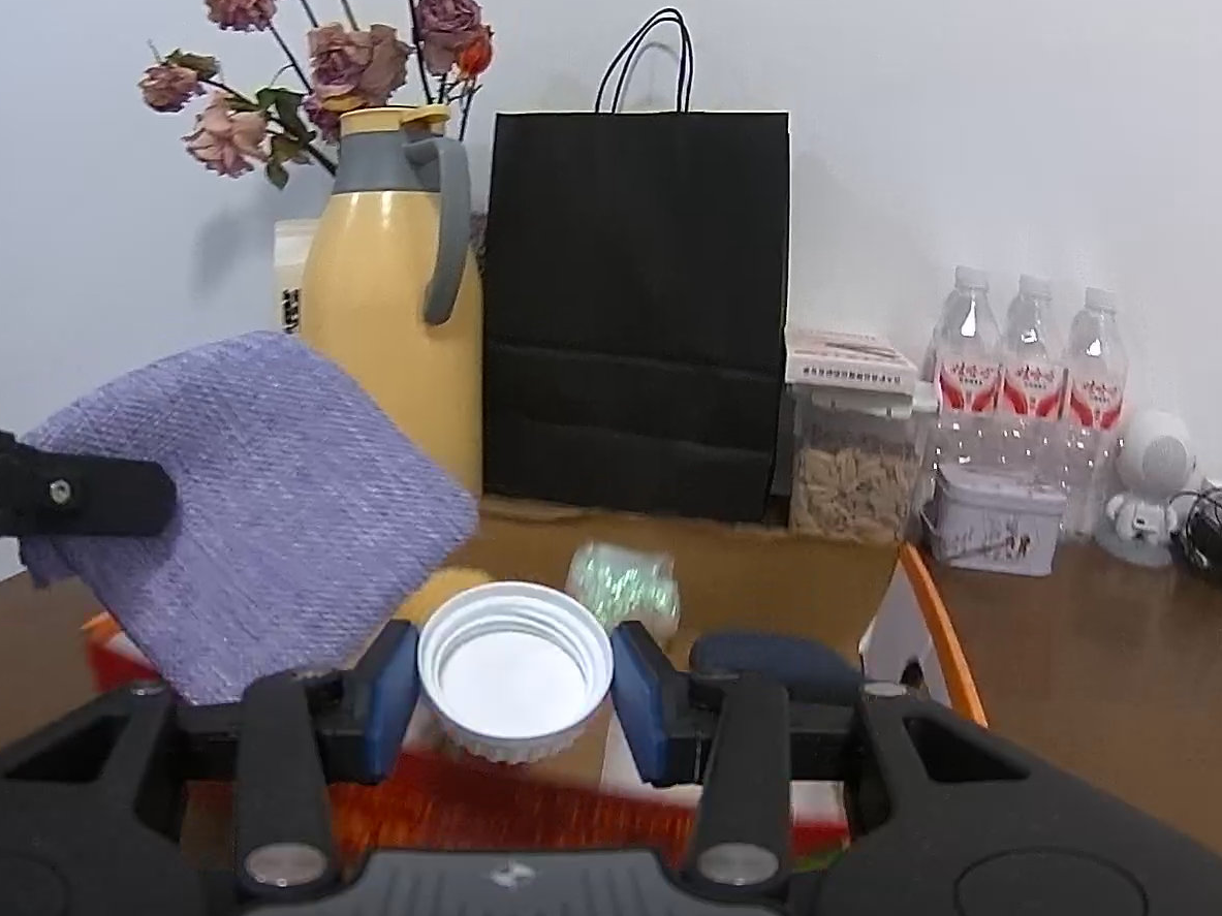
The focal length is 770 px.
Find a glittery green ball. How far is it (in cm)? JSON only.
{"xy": [622, 579], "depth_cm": 38.1}
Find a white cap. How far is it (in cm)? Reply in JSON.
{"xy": [515, 666], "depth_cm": 13.9}
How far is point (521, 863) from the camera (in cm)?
5.7
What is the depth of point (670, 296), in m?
0.586
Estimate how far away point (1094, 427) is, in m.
0.517
